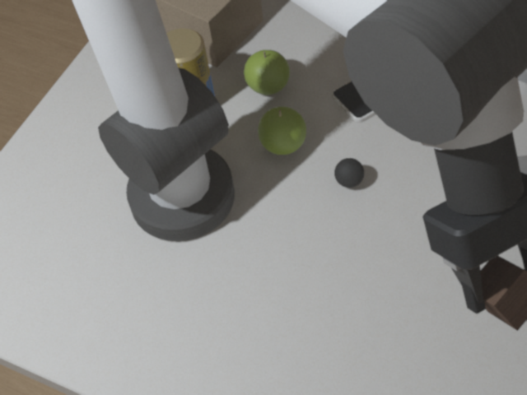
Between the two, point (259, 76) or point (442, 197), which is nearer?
point (442, 197)

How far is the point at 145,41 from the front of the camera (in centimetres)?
95.0

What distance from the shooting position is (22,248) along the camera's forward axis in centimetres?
118.5

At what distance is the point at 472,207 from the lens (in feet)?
2.271

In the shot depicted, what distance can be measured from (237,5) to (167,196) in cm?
34.4

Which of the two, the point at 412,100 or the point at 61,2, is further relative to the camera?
the point at 61,2

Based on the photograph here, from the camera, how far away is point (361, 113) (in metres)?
1.257

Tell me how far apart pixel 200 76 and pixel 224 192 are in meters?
0.176

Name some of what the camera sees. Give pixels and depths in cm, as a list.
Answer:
- cube (505, 291): 73.0 cm

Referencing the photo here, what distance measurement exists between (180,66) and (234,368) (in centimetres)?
41.0

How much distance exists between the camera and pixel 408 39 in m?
0.600

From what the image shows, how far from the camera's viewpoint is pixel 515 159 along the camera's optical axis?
688 mm

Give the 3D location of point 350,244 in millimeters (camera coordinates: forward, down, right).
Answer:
(1142, 60, 111)

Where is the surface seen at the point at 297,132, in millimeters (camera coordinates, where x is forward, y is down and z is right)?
(1198, -86, 46)

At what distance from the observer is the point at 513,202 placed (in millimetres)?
691

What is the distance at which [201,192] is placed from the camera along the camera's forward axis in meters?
1.155

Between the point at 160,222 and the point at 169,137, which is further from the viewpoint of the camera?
the point at 160,222

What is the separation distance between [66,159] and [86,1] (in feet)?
1.325
